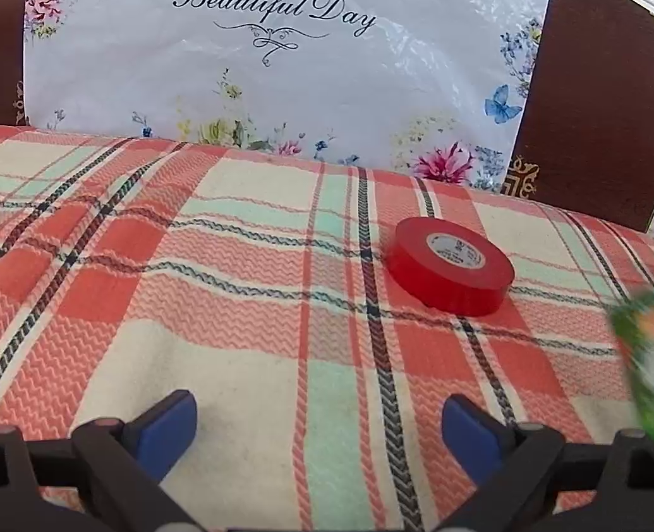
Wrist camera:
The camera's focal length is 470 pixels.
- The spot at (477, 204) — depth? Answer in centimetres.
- Roughly 34.6 cm.
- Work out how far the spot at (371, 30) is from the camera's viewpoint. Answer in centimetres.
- Roughly 34.4 cm.
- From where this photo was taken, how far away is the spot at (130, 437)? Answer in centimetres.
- Roughly 9.4 cm.
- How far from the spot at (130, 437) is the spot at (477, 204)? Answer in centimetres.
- Roughly 30.9 cm.
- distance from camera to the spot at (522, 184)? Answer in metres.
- Roughly 0.411 m.
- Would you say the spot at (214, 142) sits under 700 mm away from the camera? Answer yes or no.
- Yes.
